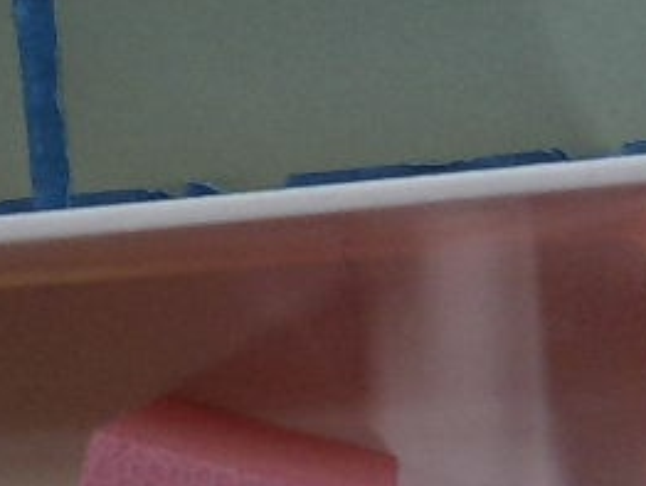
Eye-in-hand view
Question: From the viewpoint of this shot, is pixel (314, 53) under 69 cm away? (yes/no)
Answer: Yes

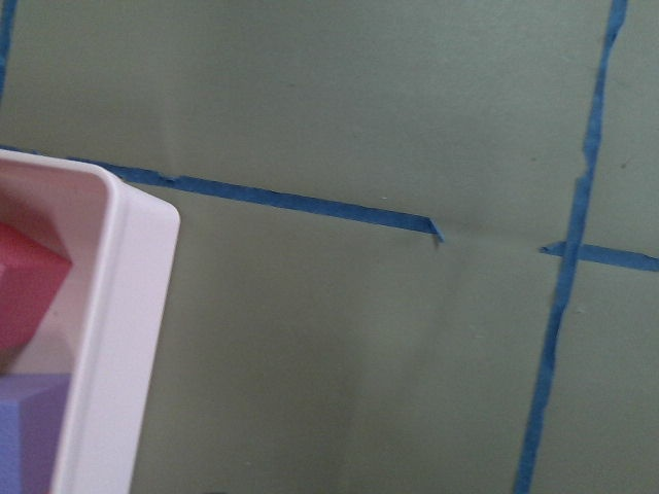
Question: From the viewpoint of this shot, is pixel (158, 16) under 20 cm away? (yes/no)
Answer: No

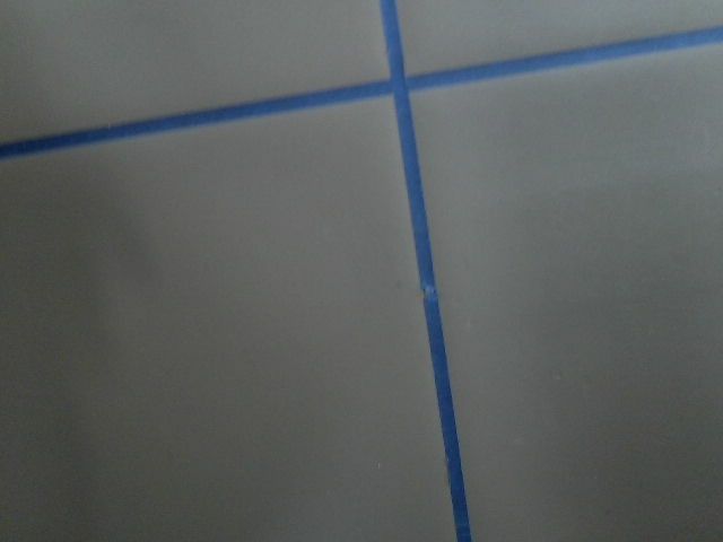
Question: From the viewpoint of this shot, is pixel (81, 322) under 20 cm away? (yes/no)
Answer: No

